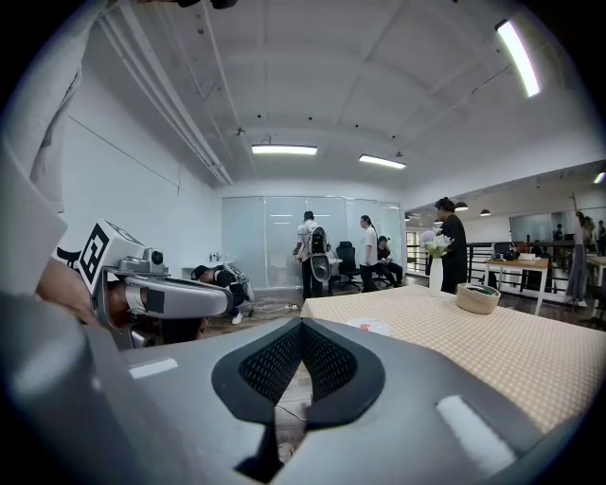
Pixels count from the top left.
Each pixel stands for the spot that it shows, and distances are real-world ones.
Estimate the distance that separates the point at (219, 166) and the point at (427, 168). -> 5.16 meters
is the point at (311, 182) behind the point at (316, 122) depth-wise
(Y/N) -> Y
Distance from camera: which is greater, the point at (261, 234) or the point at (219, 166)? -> the point at (261, 234)
